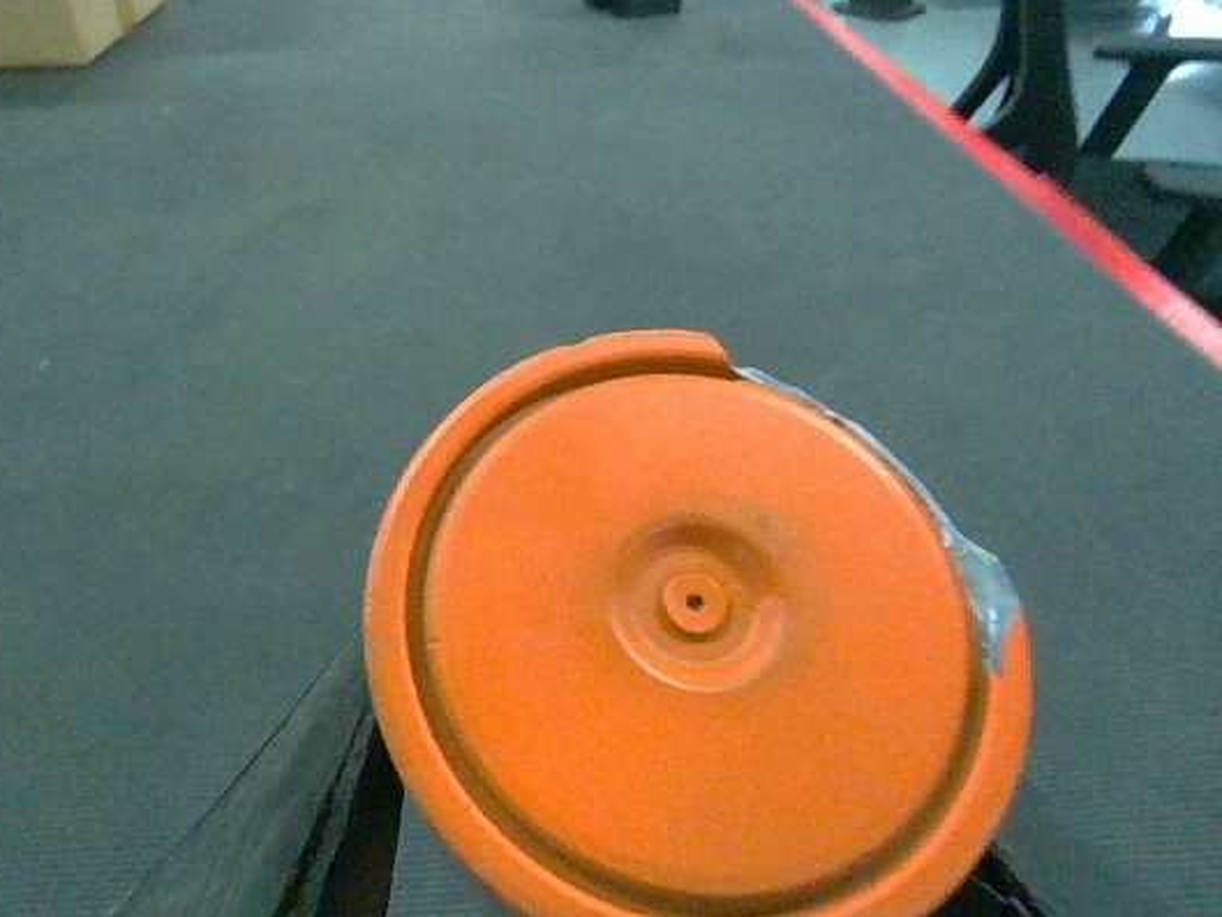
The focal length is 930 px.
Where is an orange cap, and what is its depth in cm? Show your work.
Position in the image: (696, 645)
Edge pixels: (393, 490), (984, 851)
Apparent size = sqrt((984 - 393)^2 + (851 - 490)^2) = 693 px
Real size ≈ 4.7 cm
Depth = focal length * real size / apparent size = 930 * 4.7 / 693 = 6.3 cm
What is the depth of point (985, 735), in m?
0.063
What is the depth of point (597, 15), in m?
1.040
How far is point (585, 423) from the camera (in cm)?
6.9
